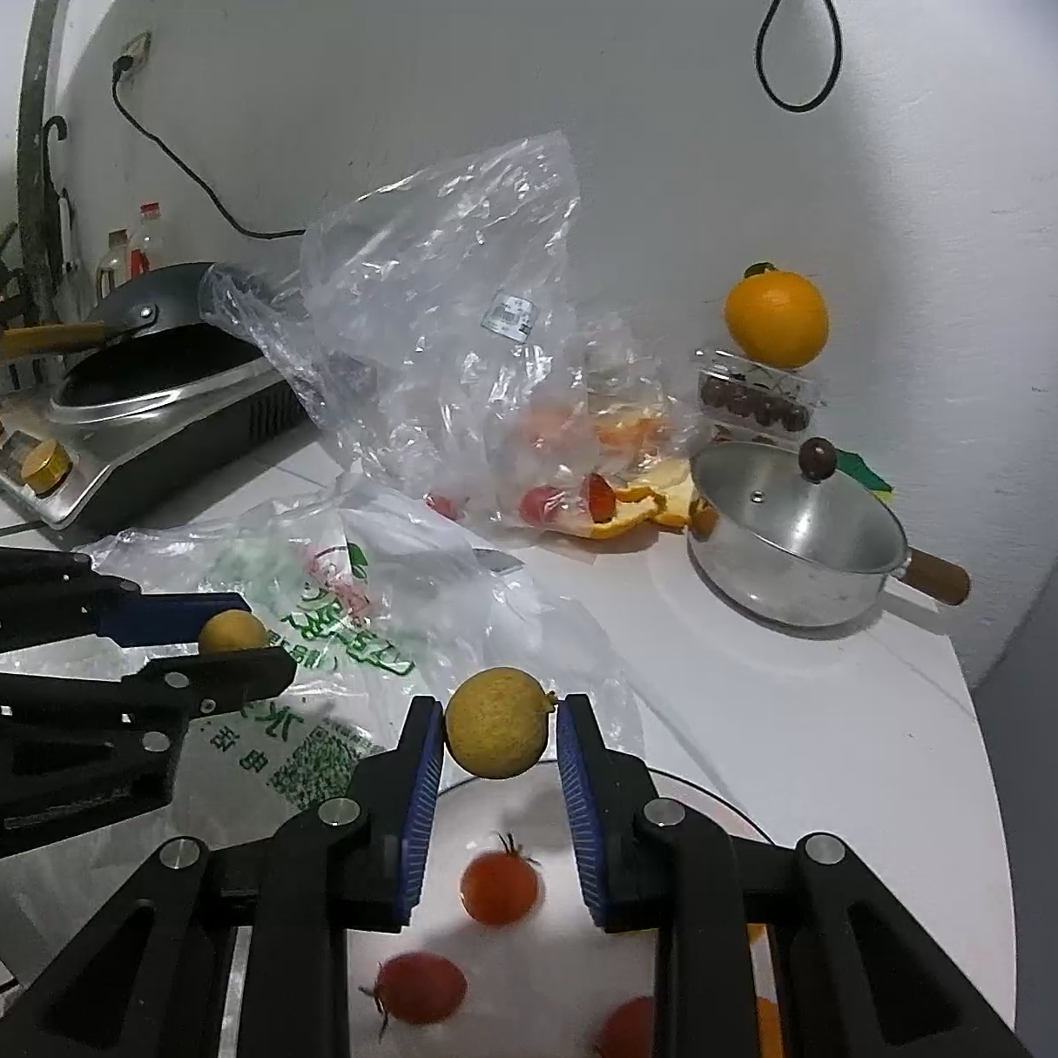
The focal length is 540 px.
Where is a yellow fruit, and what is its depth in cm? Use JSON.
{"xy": [498, 713], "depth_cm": 11.5}
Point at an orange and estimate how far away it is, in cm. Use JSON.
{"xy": [774, 312], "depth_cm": 36.6}
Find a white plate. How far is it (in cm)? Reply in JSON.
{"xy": [547, 976], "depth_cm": 15.2}
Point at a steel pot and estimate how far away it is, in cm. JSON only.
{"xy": [818, 571], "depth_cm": 26.9}
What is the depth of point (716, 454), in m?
0.365
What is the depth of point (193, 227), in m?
0.609
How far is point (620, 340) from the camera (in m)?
0.414
